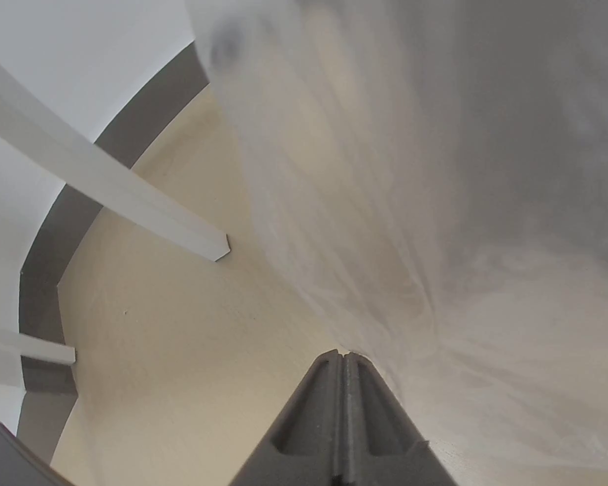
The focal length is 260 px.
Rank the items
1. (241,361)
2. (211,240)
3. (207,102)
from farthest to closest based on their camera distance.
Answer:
(207,102), (211,240), (241,361)

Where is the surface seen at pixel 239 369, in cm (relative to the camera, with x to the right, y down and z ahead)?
(-6.2, 11.8, 22.5)

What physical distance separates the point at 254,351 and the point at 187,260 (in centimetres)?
14.5

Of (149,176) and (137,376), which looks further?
(149,176)

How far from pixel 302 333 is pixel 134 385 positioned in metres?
0.25

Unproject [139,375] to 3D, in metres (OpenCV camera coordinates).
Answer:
(-0.208, 0.165, 0.273)

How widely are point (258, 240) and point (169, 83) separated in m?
0.43

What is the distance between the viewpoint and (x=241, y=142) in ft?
1.14

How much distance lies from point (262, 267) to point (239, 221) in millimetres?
68

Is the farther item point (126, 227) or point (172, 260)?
point (126, 227)

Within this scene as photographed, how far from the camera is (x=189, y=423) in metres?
0.23

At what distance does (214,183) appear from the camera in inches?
13.38

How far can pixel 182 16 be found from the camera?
0.37 metres

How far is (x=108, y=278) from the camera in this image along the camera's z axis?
373mm

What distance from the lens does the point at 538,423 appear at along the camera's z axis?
115 millimetres

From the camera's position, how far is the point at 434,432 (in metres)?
0.15

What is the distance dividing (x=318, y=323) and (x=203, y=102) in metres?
0.49

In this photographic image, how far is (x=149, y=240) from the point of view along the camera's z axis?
0.35 meters

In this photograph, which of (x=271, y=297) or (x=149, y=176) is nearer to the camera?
(x=271, y=297)

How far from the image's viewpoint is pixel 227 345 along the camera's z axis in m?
0.24

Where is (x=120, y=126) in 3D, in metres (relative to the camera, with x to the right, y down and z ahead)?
(-0.374, -0.223, 0.427)

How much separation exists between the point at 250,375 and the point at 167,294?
6.01 inches

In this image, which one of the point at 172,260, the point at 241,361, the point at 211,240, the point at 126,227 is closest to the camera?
the point at 241,361
